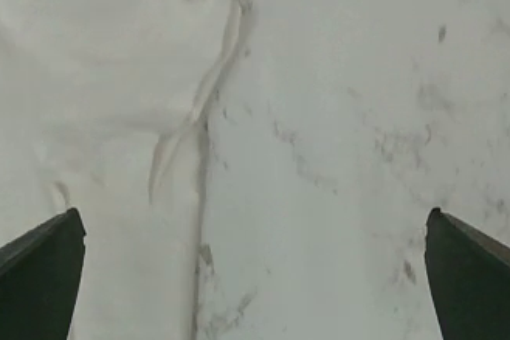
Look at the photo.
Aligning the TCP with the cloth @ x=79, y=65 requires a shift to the left.
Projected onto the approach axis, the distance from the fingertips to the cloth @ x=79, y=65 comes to 25.3 cm.
